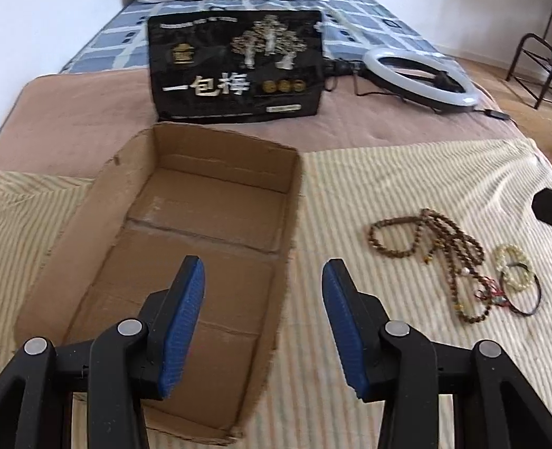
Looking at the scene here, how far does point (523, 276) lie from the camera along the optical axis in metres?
0.301

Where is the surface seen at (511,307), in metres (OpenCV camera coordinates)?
(0.252, 0.098, 0.276)

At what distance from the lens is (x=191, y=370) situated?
0.225 metres

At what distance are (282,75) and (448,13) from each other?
174.3 centimetres

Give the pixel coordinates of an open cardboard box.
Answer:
(283, 196)

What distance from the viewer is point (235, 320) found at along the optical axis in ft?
0.834

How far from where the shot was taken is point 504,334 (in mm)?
258

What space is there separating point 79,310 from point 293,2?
108.9 cm

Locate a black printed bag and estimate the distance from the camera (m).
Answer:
(236,66), 0.383 m

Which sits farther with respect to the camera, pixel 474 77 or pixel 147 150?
pixel 474 77

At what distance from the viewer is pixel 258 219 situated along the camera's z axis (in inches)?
12.55

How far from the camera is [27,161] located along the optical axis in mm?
338

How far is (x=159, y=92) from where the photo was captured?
37.1 cm

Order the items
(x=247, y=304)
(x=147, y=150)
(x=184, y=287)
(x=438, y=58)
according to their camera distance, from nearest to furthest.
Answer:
(x=184, y=287)
(x=247, y=304)
(x=147, y=150)
(x=438, y=58)

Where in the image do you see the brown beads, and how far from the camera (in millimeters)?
[439, 244], 315 millimeters

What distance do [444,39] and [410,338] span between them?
82.61 inches

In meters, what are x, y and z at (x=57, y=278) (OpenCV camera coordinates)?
(-0.168, 0.047, 0.211)

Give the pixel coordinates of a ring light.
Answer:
[420,77]

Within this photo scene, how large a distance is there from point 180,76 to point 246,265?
255 mm

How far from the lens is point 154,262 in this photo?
276mm

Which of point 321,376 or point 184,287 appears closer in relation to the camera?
point 184,287
